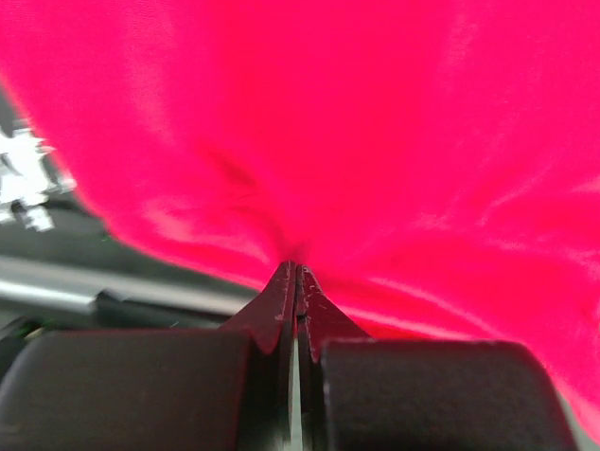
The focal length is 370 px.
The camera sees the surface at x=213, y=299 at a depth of 17.9 cm.
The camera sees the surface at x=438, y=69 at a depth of 11.3 cm.
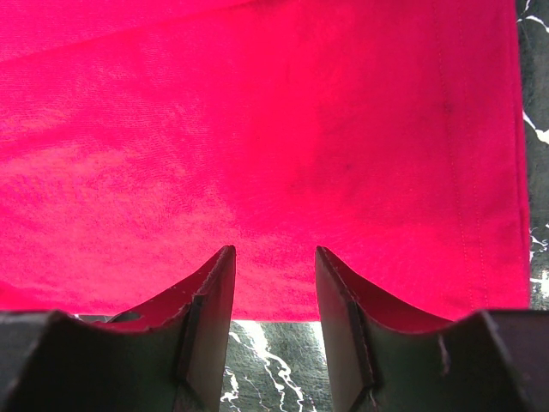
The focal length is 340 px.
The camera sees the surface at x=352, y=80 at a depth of 12.7 cm.
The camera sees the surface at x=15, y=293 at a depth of 28.9 cm.
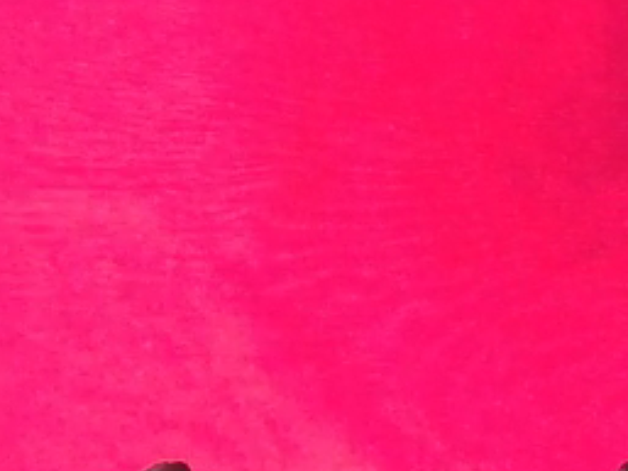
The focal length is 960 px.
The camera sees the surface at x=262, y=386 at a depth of 21.6 cm.
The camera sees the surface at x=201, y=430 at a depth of 22.6 cm.
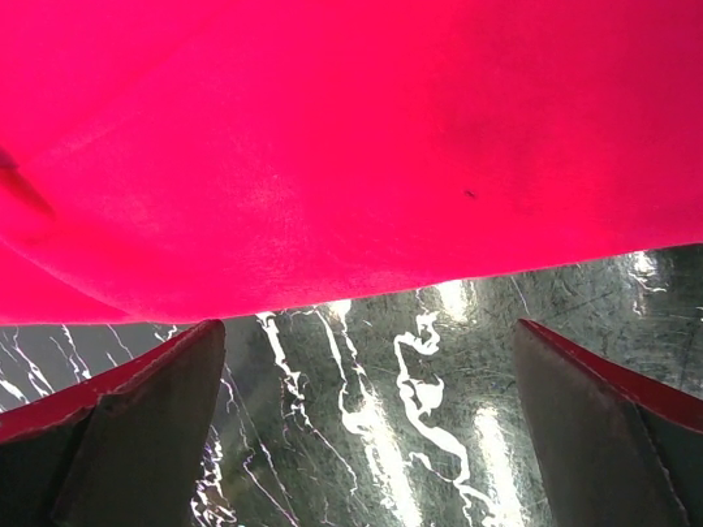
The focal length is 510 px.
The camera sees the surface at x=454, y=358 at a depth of 21.4 cm.
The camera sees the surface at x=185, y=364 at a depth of 11.9 cm.
